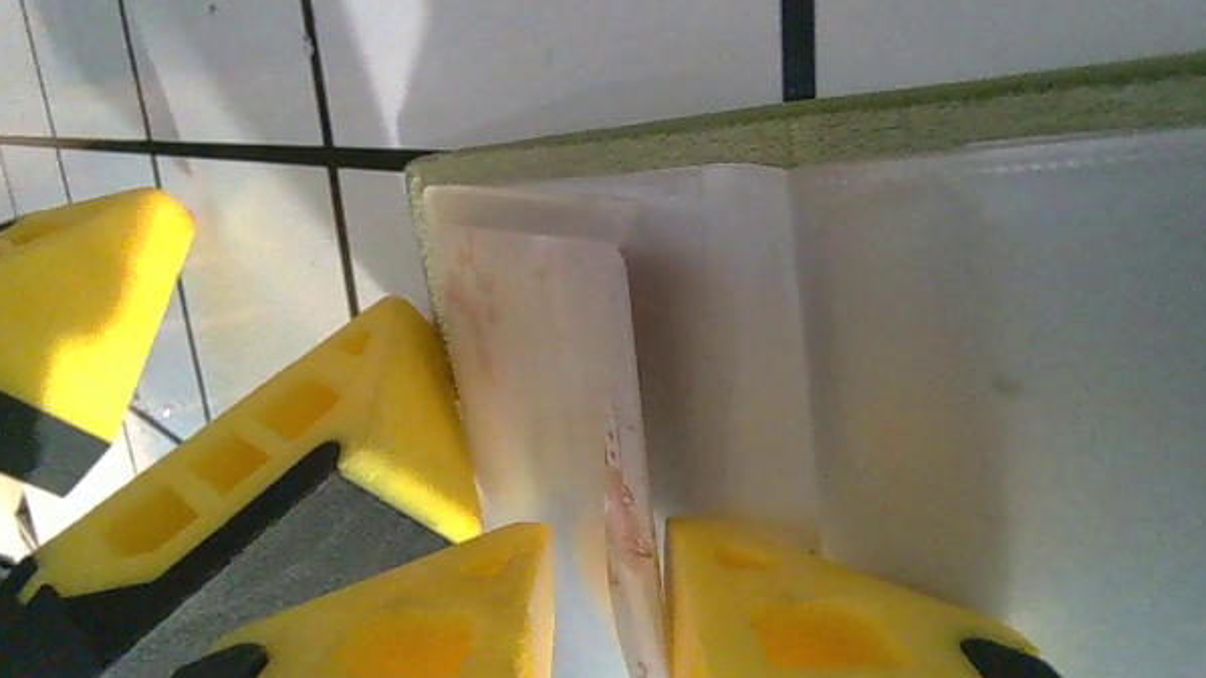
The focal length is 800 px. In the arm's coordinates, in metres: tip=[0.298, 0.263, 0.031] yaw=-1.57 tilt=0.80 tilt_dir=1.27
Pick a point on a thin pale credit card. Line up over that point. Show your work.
Thin pale credit card: at (628, 511)
Going straight down, the gripper lands at: (642, 537)
Gap right in the picture ≈ -0.003 m
Gap up in the picture ≈ 0.002 m
Picture right, in the arm's axes = (cos(yaw), sin(yaw)) = (cos(-1.57), sin(-1.57)) = (0.001, -1.000)
Picture up, in the arm's axes = (-sin(yaw), cos(yaw)) = (1.000, 0.001)
Move = gap right × picture right + gap up × picture up = -0.003 × (0.001, -1.000) + 0.002 × (1.000, 0.001) = (0.002, 0.003) m
New position = tip + move = (0.298, 0.263) + (0.002, 0.003) = (0.300, 0.266) m
Length of the move = √(0.002² + 0.003²) = 0.004 m
Lined up before moving (within 0.02 m)? 0.004 < 0.02, so yes
